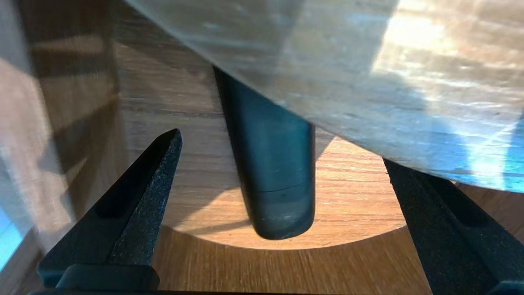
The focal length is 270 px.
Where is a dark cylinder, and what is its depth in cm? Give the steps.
Location: (274, 184)
Endpoints: (234, 156), (315, 137)
Size in pixels = sqrt((315 - 234)^2 + (156 - 137)^2) = 83 px
Real size: about 4.6 cm
Distance = focal length * real size / size in pixels = 270 * 4.6 / 83 = 15.0 cm
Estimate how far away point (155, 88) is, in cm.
13.6
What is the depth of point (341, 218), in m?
0.216
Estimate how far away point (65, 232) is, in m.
0.092
